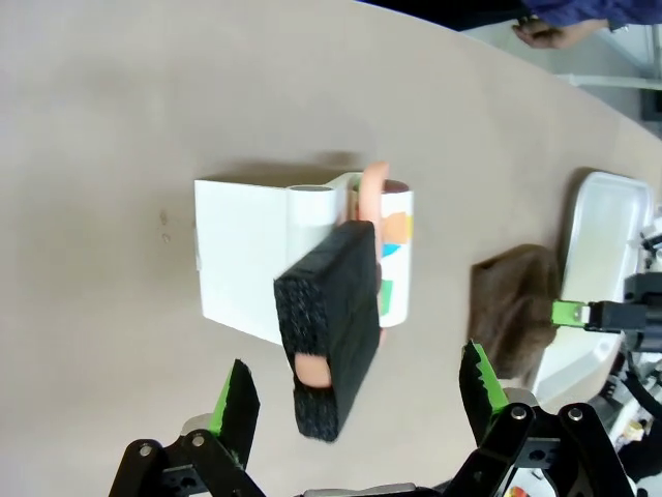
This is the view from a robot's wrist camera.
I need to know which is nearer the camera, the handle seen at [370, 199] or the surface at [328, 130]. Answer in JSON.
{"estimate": "handle seen at [370, 199]"}
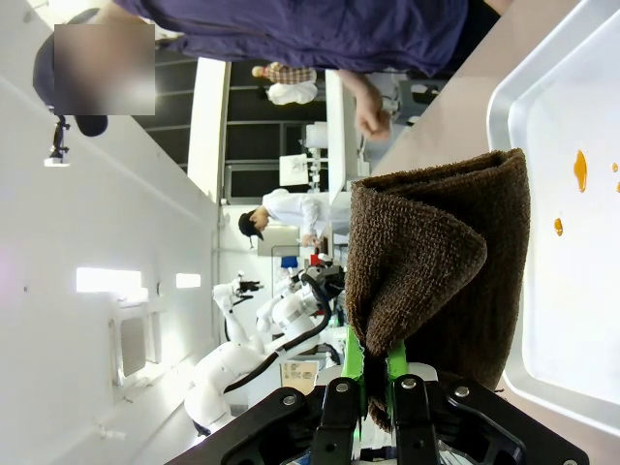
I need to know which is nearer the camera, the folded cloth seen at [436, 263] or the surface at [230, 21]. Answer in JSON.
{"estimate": "folded cloth seen at [436, 263]"}
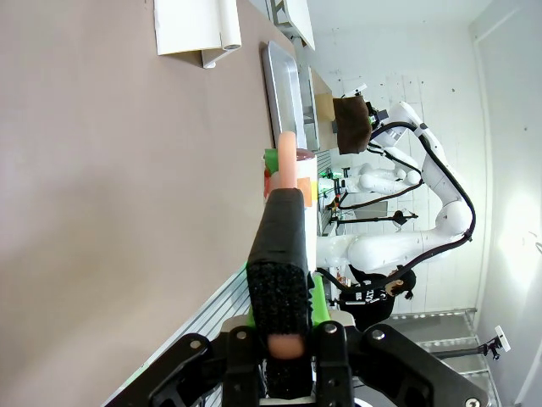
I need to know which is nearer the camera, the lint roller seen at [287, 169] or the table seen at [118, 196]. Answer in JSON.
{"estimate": "lint roller"}
